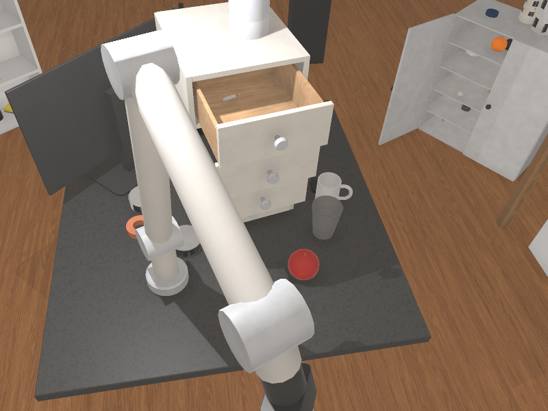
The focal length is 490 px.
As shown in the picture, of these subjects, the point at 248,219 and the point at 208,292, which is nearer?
the point at 208,292

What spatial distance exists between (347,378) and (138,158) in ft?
4.795

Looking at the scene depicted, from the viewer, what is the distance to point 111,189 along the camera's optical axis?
1387 millimetres

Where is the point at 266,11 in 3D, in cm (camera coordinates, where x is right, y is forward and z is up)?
(-1.7, 103.4, 41.0)

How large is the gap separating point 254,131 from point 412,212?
183.0 cm

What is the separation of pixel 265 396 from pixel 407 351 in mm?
1564

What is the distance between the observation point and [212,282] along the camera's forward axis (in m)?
1.204

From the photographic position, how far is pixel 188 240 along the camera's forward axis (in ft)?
4.082

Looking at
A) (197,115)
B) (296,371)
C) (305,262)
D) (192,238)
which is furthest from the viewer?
(192,238)

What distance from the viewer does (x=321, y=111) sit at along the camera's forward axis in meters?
0.940

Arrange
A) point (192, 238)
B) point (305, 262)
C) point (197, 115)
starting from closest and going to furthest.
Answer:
point (197, 115)
point (305, 262)
point (192, 238)

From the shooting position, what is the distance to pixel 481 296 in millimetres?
2234

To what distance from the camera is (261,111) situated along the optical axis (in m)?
1.078

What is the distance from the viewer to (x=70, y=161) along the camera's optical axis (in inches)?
49.84

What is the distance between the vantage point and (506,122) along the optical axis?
259.7cm

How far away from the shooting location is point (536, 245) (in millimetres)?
2379

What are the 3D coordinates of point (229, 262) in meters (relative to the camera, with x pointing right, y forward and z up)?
(-0.051, 0.557, -0.064)

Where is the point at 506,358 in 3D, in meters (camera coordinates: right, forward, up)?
(0.968, 2.032, -0.637)

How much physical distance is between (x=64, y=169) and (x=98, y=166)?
0.610 ft

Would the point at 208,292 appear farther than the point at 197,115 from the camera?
Yes

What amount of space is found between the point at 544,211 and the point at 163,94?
2549mm

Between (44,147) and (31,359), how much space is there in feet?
3.757

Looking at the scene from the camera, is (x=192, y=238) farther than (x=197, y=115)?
Yes
